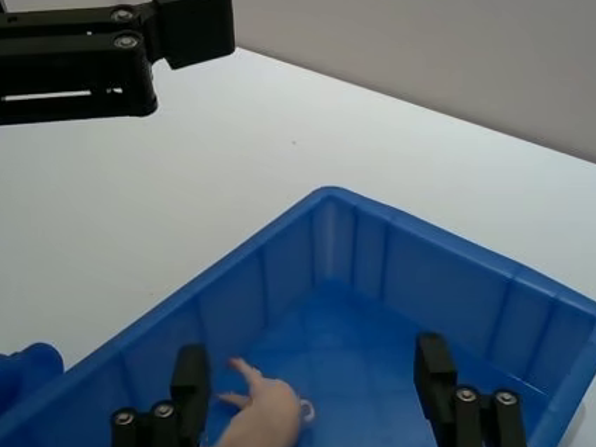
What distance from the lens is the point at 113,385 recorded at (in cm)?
25.5

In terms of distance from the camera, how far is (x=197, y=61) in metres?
0.137

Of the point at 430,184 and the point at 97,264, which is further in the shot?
the point at 430,184

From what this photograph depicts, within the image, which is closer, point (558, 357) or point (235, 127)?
point (558, 357)

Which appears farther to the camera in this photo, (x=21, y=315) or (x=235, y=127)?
(x=235, y=127)

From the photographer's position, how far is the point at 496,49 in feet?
1.631

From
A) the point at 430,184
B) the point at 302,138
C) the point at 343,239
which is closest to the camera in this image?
the point at 343,239

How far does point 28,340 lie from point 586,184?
0.438 m

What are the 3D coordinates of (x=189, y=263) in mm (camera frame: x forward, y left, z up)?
(404, 79, -29)

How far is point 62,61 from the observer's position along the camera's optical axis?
11.6cm

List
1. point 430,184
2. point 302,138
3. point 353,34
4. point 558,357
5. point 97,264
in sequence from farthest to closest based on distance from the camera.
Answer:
point 353,34
point 302,138
point 430,184
point 97,264
point 558,357

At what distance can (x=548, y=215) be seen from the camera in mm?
430

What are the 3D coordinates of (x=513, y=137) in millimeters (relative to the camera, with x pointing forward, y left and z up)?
(526, -205, 83)

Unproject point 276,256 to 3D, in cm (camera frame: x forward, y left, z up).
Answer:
(31.9, 1.3, -1.9)

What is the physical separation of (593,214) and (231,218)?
0.283m

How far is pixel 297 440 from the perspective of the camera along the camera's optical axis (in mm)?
290

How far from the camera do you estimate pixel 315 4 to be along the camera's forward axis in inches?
23.57

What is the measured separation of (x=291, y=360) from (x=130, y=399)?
98mm

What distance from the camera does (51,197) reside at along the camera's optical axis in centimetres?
46.6

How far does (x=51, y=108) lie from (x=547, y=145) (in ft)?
1.591

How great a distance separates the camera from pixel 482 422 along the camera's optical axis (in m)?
0.147

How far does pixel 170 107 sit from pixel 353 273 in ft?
1.024

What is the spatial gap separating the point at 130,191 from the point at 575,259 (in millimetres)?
353
